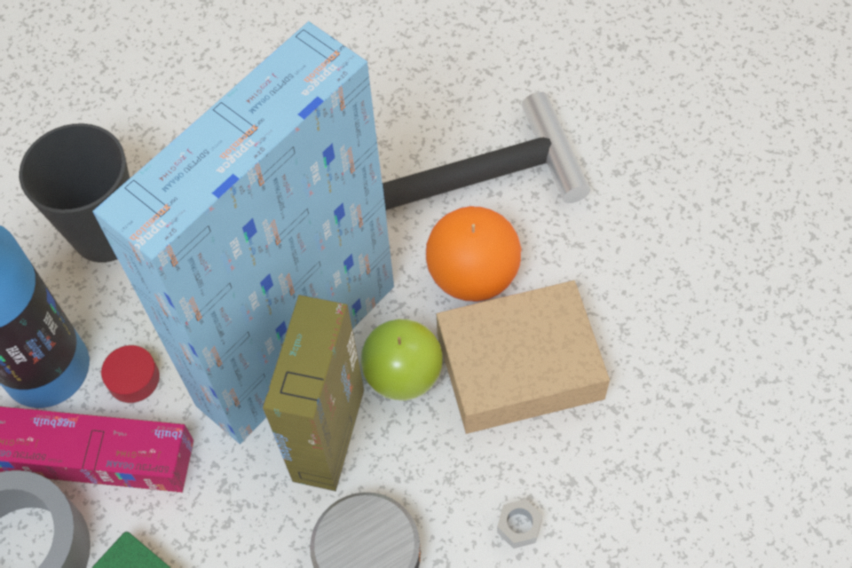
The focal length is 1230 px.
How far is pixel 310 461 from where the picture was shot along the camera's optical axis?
944 millimetres

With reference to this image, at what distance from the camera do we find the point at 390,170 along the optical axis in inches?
45.02

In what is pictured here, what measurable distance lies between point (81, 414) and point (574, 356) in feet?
1.328

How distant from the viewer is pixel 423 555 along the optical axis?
3.195 ft

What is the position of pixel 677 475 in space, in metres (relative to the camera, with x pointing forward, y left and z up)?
(0.998, -0.204, -0.155)

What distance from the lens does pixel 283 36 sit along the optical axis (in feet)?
4.007

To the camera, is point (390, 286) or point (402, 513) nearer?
point (402, 513)

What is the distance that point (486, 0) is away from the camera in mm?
1235

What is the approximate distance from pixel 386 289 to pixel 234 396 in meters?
0.185

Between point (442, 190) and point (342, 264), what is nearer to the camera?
point (342, 264)

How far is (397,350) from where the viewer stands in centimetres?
98.9

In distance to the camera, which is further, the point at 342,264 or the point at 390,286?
the point at 390,286

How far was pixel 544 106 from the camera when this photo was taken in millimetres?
1139

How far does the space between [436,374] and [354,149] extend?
0.748 ft

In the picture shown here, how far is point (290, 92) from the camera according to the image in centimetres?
79.3

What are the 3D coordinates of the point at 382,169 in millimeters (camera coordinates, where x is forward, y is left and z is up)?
(1144, 41, 106)

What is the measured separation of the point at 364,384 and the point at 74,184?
31.9cm
